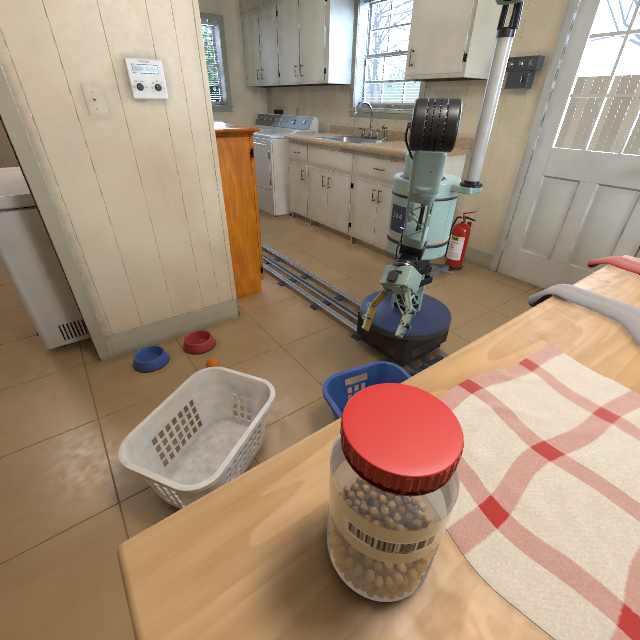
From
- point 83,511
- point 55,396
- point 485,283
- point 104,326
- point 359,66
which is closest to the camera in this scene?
point 83,511

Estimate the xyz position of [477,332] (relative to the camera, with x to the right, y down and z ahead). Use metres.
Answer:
(0.998, 0.079, 2.210)

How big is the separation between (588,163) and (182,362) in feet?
9.26

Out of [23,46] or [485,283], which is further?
[485,283]

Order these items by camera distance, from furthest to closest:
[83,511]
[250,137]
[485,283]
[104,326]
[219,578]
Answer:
[485,283] > [250,137] > [104,326] > [83,511] > [219,578]

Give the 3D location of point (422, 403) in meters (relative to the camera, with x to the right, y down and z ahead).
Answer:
(0.079, 0.064, 0.269)

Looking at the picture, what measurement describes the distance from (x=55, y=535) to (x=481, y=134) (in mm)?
2054

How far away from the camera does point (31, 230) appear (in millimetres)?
1664

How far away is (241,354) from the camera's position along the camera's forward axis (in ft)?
6.52

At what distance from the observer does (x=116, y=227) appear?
168.8cm

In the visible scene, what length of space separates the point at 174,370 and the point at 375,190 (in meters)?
2.20

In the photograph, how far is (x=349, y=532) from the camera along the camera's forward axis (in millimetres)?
264

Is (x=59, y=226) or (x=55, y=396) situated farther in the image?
(x=55, y=396)

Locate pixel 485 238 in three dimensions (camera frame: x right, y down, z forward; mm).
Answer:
(1420, -699, 2993)

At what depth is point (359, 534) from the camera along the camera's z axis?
0.26m

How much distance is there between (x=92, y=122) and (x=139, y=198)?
0.34 meters

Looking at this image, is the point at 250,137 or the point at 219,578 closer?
the point at 219,578

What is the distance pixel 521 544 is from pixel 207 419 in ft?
4.55

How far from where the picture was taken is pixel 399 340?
1.77 metres

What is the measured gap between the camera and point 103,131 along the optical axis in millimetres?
1502

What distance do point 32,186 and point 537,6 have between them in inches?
120.93

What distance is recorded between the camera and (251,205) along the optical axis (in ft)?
7.49

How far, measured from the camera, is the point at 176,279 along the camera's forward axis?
6.487 feet
